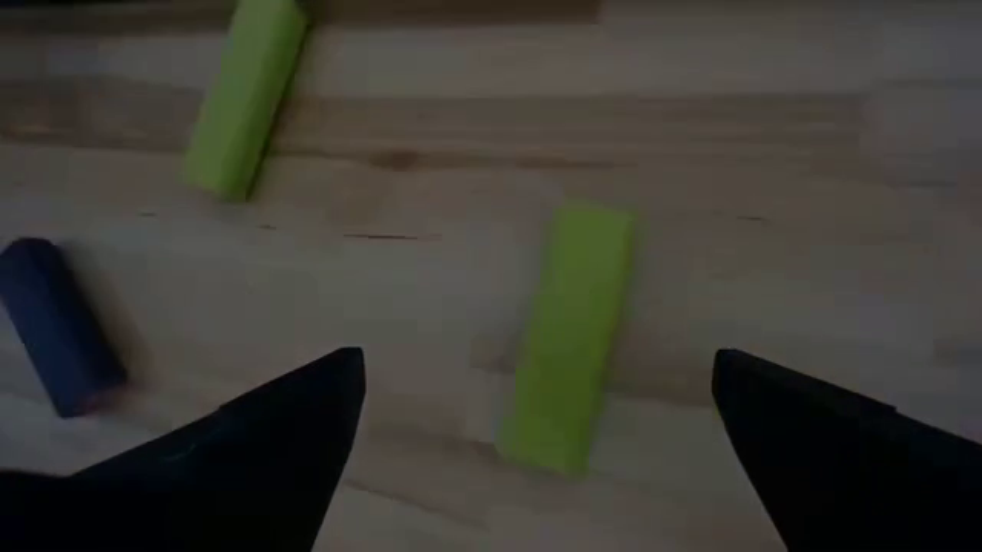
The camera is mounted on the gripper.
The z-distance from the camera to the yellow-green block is fourteen centimetres.
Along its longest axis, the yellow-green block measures eight centimetres.
